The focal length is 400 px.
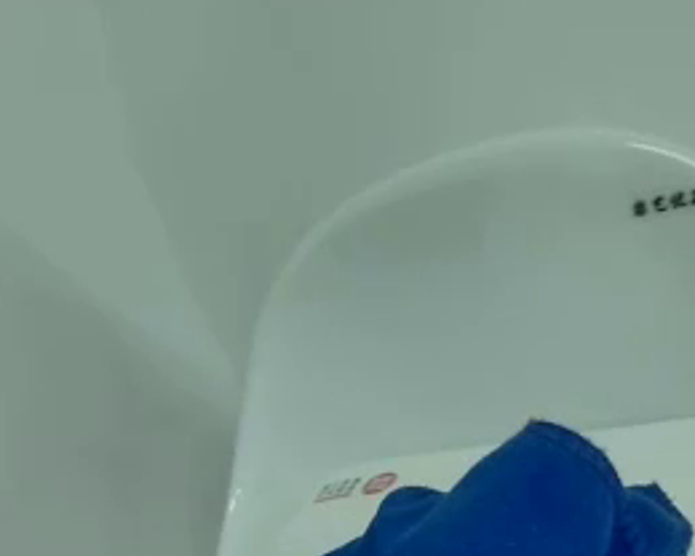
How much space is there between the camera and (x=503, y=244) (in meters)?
0.25

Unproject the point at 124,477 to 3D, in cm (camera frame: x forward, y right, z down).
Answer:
(55.8, -34.9, 26.0)

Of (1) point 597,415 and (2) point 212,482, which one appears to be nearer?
(1) point 597,415

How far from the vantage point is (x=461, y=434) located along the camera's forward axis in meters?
0.24

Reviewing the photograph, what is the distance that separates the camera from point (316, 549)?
0.19 m

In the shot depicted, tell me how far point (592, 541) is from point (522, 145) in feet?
0.81

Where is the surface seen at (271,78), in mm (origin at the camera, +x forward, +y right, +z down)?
(606, -114, -278)

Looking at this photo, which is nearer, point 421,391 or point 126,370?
point 421,391

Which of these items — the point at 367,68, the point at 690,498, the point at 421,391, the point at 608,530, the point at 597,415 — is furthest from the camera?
the point at 367,68

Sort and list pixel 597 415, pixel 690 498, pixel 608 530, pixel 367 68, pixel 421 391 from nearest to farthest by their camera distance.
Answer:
pixel 608 530, pixel 690 498, pixel 597 415, pixel 421 391, pixel 367 68

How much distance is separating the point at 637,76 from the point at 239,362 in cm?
72.7

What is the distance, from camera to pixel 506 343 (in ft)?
0.77

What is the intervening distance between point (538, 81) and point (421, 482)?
0.47 meters

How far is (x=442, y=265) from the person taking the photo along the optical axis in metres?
0.26

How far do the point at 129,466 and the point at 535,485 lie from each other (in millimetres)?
655

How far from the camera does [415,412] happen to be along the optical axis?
0.829 feet

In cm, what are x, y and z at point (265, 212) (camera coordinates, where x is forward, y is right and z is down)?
(65.4, -12.0, -9.8)

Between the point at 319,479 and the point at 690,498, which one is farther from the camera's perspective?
the point at 319,479

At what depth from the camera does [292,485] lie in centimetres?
26.0

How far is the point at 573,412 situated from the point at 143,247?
70.1 centimetres

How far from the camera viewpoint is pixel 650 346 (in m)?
0.19

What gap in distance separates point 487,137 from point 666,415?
16.00 inches

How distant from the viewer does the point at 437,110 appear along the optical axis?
51.6 cm
